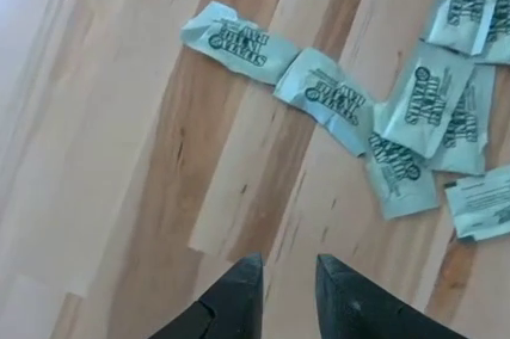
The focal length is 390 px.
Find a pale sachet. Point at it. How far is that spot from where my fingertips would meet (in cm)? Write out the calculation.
Where the fingertips would meet: at (294, 275), depth ≈ 11.0 cm
Pale sachet: at (257, 54), depth ≈ 21.7 cm
Ahead = object depth - fingertip depth = 21.7 - 11.0 = 10.7 cm
Right of the fingertips ≈ -1.1 cm
Down from the fingertips ≈ -10.5 cm
Total distance = sqrt(ahead^2 + right^2 + down^2) = sqrt(10.7^2 + (-1.1)^2 + (-10.5)^2) = 15.0 cm
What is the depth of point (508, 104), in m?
0.206
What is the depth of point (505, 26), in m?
0.207
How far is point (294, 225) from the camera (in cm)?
21.1
